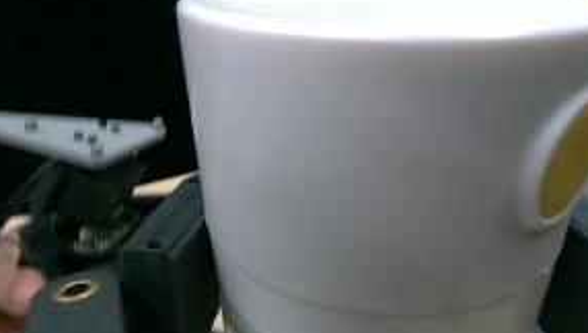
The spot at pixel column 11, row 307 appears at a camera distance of 217 mm.
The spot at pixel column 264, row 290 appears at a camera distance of 67 mm.
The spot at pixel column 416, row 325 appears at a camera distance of 61 mm.
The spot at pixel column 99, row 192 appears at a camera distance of 240 mm.
